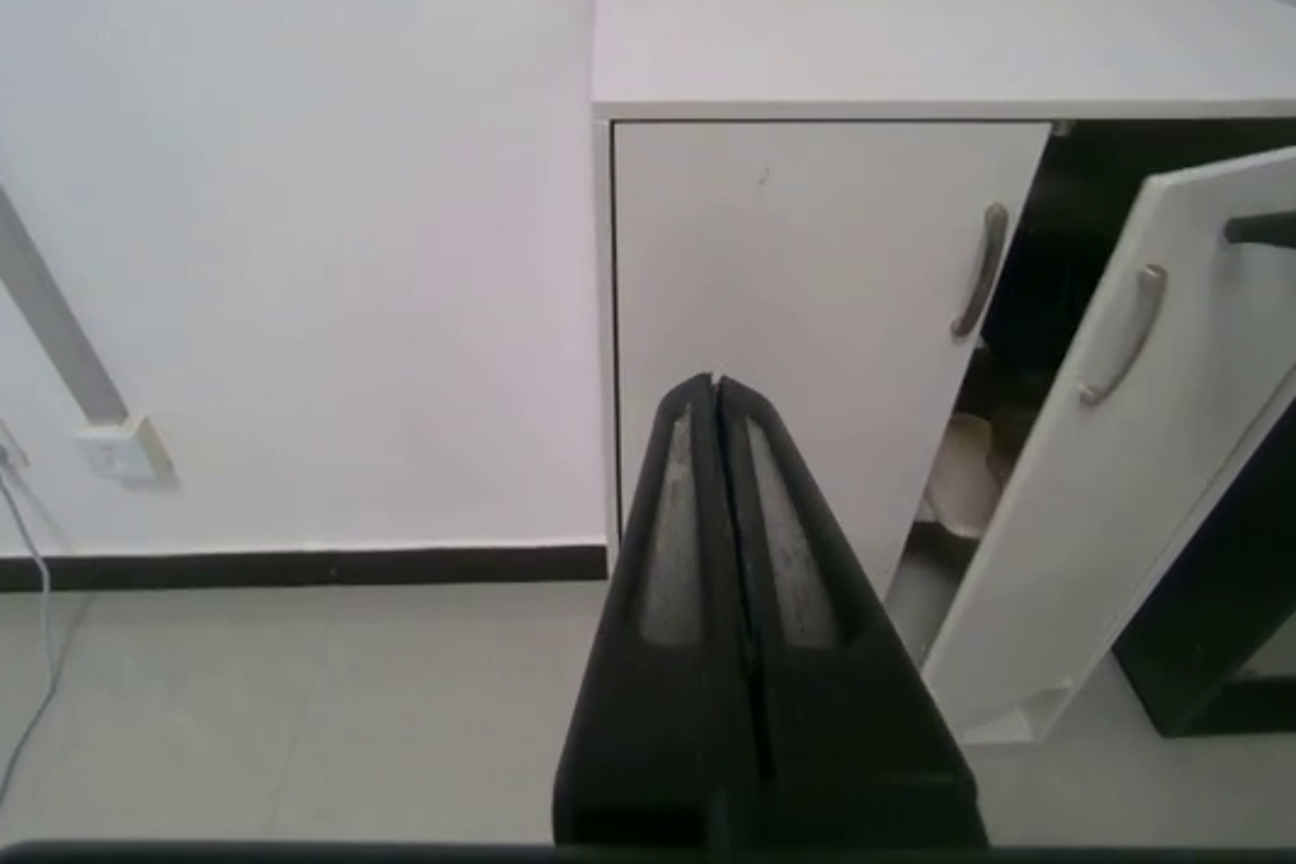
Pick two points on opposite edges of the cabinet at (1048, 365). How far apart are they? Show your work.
Physical size ~ 55.7 cm
Edge pixels: (605, 365), (1294, 365)
Size in pixels = 1294 - 605 = 689 px
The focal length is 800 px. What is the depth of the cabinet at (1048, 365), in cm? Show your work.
Depth = focal length * physical size / size in pixels = 800 * 55.7 / 689 = 64.7 cm
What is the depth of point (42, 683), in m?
1.122
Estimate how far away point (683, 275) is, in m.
0.545
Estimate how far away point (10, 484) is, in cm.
107.4
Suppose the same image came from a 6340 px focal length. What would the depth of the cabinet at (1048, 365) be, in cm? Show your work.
Depth = focal length * physical size / size in pixels = 6340 * 55.7 / 689 = 512.5 cm
